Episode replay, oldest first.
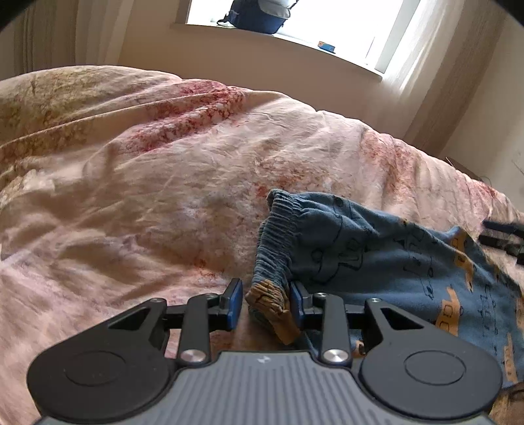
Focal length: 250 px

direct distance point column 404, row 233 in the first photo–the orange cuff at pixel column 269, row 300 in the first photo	0.150 m
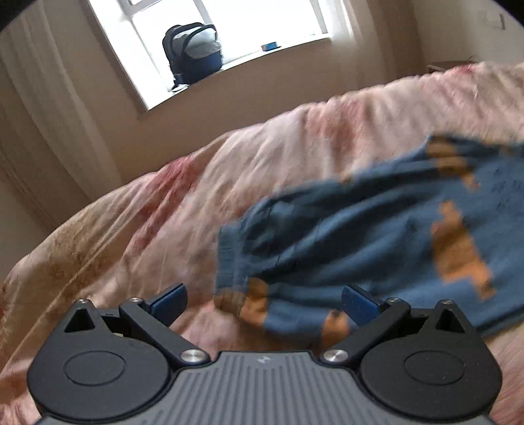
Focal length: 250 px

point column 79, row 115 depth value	1.034 m
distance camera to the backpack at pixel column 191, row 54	1.155 m
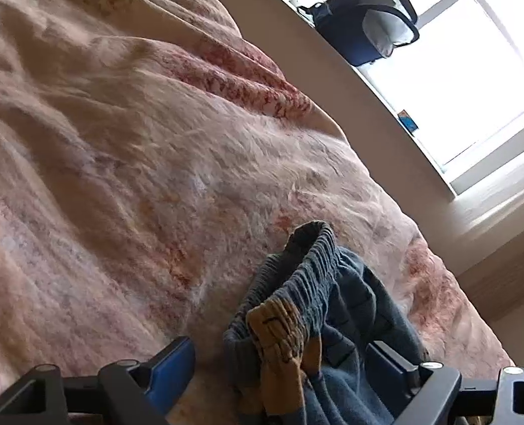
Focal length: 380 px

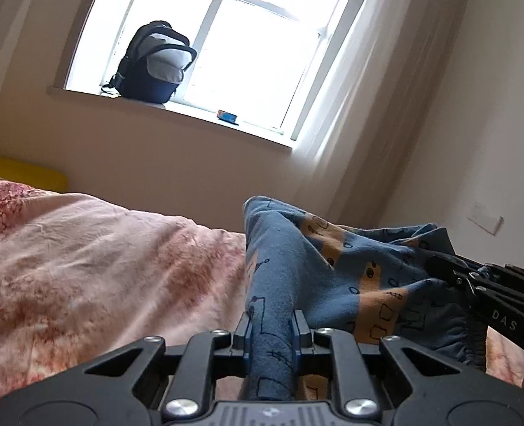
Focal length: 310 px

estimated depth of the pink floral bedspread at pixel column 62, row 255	0.246 m
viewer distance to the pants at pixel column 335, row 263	0.216 m
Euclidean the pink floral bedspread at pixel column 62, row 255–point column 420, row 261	0.322 m
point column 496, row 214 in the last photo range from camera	0.995 m
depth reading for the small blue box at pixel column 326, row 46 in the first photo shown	1.284 m
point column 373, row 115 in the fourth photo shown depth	1.433 m
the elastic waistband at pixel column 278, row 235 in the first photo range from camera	0.145 m
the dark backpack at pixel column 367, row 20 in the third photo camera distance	1.336 m
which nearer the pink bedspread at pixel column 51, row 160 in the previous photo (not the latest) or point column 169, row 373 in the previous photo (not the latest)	point column 169, row 373 in the previous photo (not the latest)
